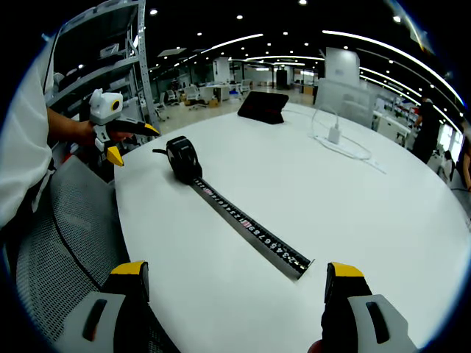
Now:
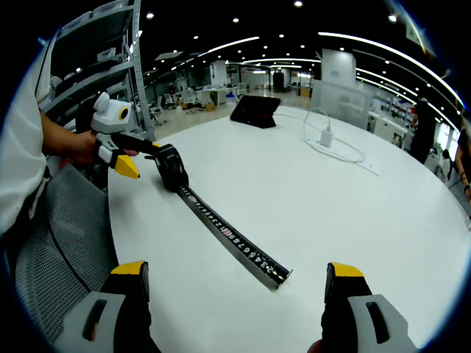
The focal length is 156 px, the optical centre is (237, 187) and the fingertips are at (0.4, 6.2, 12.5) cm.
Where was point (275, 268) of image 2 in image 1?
[296, 258]
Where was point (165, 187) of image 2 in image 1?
[177, 179]
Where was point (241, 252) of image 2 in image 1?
[262, 243]
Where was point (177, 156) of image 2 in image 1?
[191, 147]
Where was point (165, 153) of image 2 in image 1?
[179, 144]
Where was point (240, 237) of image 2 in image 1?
[260, 228]
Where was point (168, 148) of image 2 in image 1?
[181, 140]
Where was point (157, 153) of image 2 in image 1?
[169, 144]
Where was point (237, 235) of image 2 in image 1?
[257, 227]
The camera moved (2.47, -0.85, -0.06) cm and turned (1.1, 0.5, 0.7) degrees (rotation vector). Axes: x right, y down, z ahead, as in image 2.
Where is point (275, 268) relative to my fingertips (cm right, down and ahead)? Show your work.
Match in image 1: (296, 258)
Lens distortion: too large to triangulate
Depth by eye ~ 16.1 cm
Right of the camera ~ 4.4 cm
Down from the camera ~ 9.4 cm
Offset = (right, down, depth) - fingertips = (4.4, 9.4, 16.1) - (0.4, 6.2, 12.5) = (4.0, 3.2, 3.6) cm
Between the fingers? no
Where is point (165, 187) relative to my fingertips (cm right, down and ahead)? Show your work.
Match in image 1: (177, 179)
Lens distortion: too large to triangulate
Depth by eye ~ 29.4 cm
Right of the camera ~ -14.8 cm
Down from the camera ~ 0.0 cm
Offset = (right, down, depth) - fingertips = (-14.8, 0.0, 29.4) - (0.4, 6.2, 12.5) = (-15.2, -6.2, 16.9) cm
Between the fingers? no
